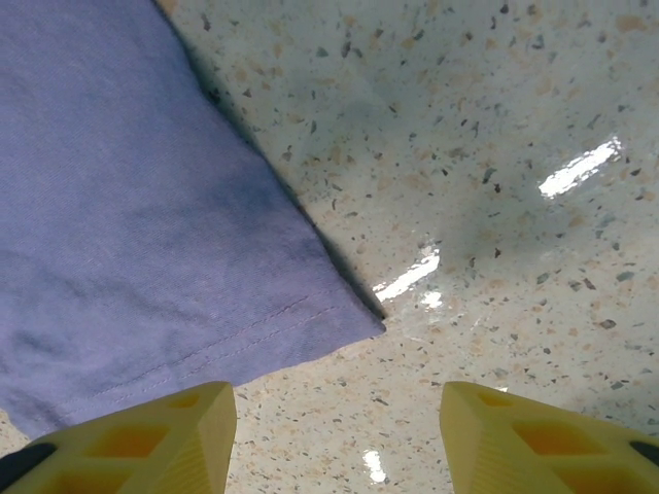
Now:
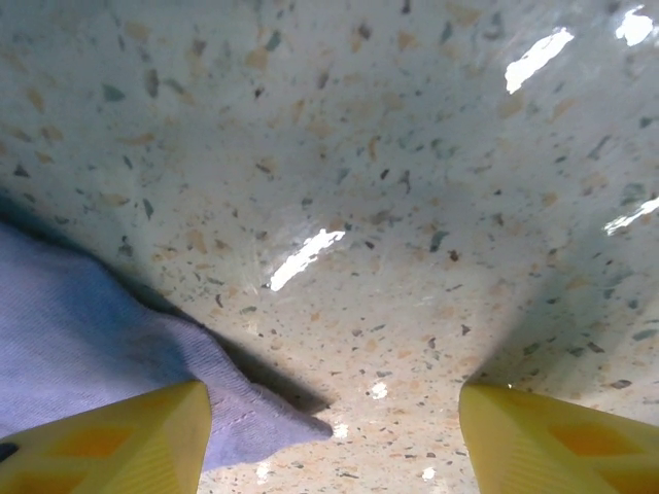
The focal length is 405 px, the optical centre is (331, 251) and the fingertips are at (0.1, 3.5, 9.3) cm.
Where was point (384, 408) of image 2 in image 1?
[425, 324]
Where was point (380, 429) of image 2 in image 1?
[418, 348]
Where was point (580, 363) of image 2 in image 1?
[577, 298]
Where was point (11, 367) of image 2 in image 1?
[170, 241]
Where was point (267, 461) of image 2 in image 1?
[318, 372]
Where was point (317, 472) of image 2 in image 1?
[355, 394]
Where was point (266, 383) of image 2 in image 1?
[348, 281]
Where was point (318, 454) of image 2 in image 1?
[362, 370]
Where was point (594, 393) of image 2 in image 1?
[587, 331]
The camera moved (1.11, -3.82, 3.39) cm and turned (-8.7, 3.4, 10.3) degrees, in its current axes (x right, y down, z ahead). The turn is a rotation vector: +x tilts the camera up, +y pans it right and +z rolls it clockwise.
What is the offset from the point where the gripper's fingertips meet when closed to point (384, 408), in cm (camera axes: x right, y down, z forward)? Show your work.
In image 1: (425, 324)
Lens distortion: small
Corrected for the turn = (425, 324) rotated by (8.7, -3.4, -10.3) degrees = (405, 246)
Parallax in y = 246 − 408 = -162 px
Pixels from centre = 246 − 251 = -5 px
Depth = (focal length × move down − pixels from centre × move ahead) ÷ parallax = (405 × (-3.82) − (-5) × 3.39) ÷ (-162) = (-1547.1 − (-16.95)) ÷ (-162) = -1530.15 ÷ (-162) = 9.4 cm
Right of the camera = (x − centre x) × depth ÷ focal length = (384 − 331) × 9.4 ÷ 405 = 1.2 cm
Down from the camera = (y − centre y) × depth ÷ focal length = (408 − 251) × 9.4 ÷ 405 = 3.6 cm
From the fingertips = (right, down, depth) − fingertips = (1.2, 3.6, 9.4) − (0.1, 3.5, 9.3) = (1.1, 0.1, 0.1) cm
Between the fingers? yes
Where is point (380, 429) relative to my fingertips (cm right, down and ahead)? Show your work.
In image 1: (418, 348)
Lens distortion: small
Corrected for the turn = (418, 348) rotated by (8.7, -3.4, -10.3) degrees = (402, 270)
Parallax in y = 270 − 429 = -159 px
Pixels from centre = 270 − 251 = 19 px
Depth = (focal length × move down − pixels from centre × move ahead) ÷ parallax = (405 × (-3.82) − 19 × 3.39) ÷ (-159) = (-1547.1 − 64.41) ÷ (-159) = -1611.51 ÷ (-159) = 10.1 cm
Right of the camera = (x − centre x) × depth ÷ focal length = (380 − 331) × 10.1 ÷ 405 = 1.2 cm
Down from the camera = (y − centre y) × depth ÷ focal length = (429 − 251) × 10.1 ÷ 405 = 4.4 cm
From the fingertips = (right, down, depth) − fingertips = (1.2, 4.4, 10.1) − (0.1, 3.5, 9.3) = (1.1, 0.9, 0.8) cm
Between the fingers? maybe
